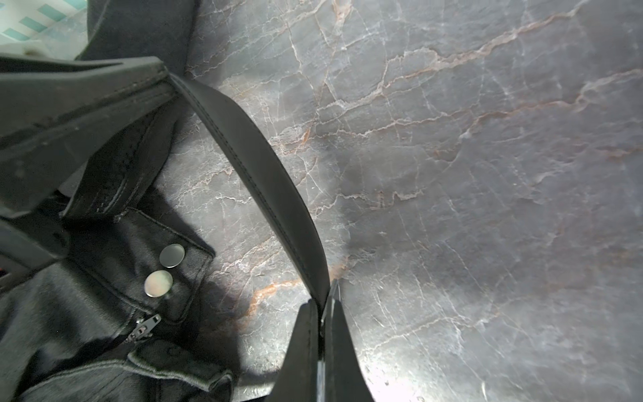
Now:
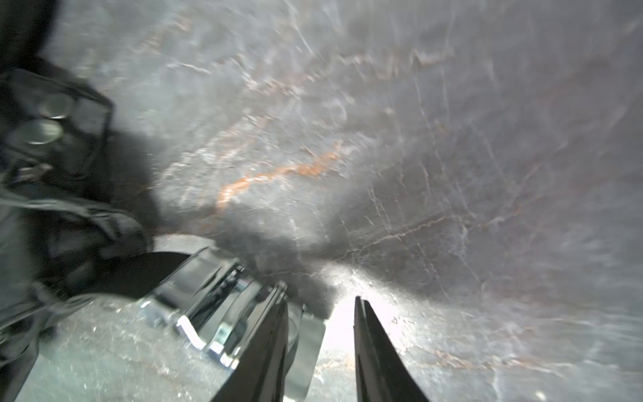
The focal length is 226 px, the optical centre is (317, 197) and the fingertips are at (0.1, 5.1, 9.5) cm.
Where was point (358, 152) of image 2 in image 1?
[362, 264]
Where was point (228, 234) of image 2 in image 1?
[258, 334]
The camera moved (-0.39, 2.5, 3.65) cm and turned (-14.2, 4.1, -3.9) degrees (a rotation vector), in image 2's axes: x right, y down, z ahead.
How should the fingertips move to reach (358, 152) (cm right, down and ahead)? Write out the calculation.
Same point in image 1: (362, 264)
Lens distortion: small, but non-square pixels can throw off triangulation
Depth ≈ 11.0 cm
Right of the camera ≈ 2.0 cm
Down from the camera ≈ -2.0 cm
Offset = (right, down, depth) − fingertips = (2.0, -2.0, 11.0) − (0.1, 5.1, 9.5) = (1.9, -7.1, 1.5) cm
Is that point where the fingertips would close? no
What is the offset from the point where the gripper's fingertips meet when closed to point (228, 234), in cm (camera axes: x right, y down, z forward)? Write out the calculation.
Same point in image 1: (258, 334)
Lens distortion: small, but non-square pixels can throw off triangulation
Depth ≈ 14.1 cm
Right of the camera = (x − centre x) × depth ÷ focal length = (228 − 317) × 14.1 ÷ 226 = -5.6 cm
Down from the camera = (y − centre y) × depth ÷ focal length = (234 − 197) × 14.1 ÷ 226 = 2.3 cm
Offset = (right, down, depth) − fingertips = (-5.6, 2.3, 14.1) − (0.1, 5.1, 9.5) = (-5.7, -2.8, 4.6) cm
Is that point where the fingertips would close? no
